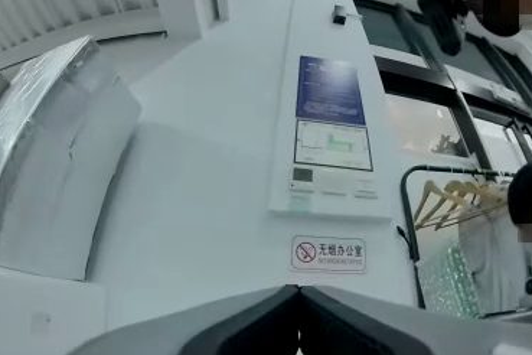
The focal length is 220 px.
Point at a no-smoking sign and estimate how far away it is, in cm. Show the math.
Position in the image: (329, 254)
Edge pixels: (327, 273), (329, 237)
Apparent span = √((329 - 327)² + (273 - 237)²) = 36 px
True span ≈ 11.7 cm
Distance from the camera = focal length · true span / apparent span = 220 · 11.7 / 36 = 71.5 cm
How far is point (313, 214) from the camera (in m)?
0.707
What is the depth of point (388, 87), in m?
1.687
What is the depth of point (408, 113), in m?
1.597
